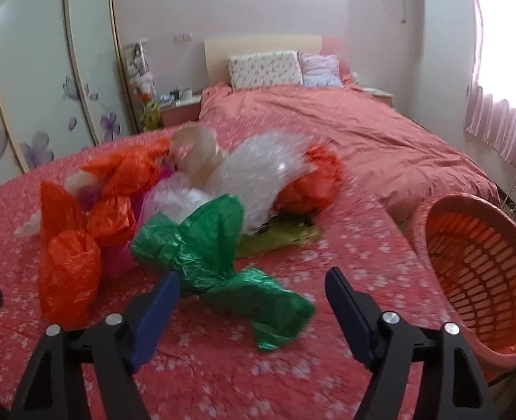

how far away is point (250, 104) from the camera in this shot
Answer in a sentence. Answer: The camera sees point (250, 104) at a depth of 154 cm.
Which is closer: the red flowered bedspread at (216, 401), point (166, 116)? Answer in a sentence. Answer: Of the red flowered bedspread at (216, 401) and point (166, 116), the lower depth value goes to the red flowered bedspread at (216, 401).
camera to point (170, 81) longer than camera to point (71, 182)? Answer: yep
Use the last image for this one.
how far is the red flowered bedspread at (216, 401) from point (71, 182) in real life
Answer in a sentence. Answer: The red flowered bedspread at (216, 401) lies at a distance from point (71, 182) of about 24 cm.
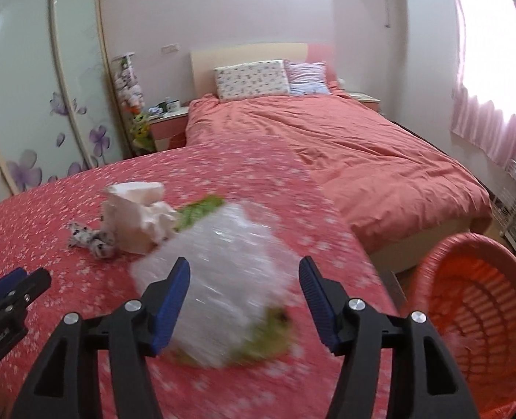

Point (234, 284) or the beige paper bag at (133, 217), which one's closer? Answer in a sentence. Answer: Between the beige paper bag at (133, 217) and point (234, 284), the lens is nearest to point (234, 284).
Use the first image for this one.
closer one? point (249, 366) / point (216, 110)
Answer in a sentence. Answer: In the depth comparison of point (249, 366) and point (216, 110), the closer one is point (249, 366).
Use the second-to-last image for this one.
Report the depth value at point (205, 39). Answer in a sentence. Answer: Measured from the camera, point (205, 39) is 180 cm away.
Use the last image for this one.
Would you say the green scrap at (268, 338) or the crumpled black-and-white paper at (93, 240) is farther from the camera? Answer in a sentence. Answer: Of the pair the green scrap at (268, 338) and the crumpled black-and-white paper at (93, 240), the one farther out is the crumpled black-and-white paper.
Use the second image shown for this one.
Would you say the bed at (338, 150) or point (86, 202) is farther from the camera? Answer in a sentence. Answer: Out of the bed at (338, 150) and point (86, 202), the one further from the camera is the bed at (338, 150).
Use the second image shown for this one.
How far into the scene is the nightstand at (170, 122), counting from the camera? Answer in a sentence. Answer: The estimated depth of the nightstand at (170, 122) from the camera is 181 cm.
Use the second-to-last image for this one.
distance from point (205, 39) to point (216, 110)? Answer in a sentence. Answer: The vector from point (205, 39) to point (216, 110) has a length of 106 cm.
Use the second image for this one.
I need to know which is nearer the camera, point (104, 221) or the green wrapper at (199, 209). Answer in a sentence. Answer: Comparing how far point (104, 221) and the green wrapper at (199, 209) are from the camera, the nearer is point (104, 221).
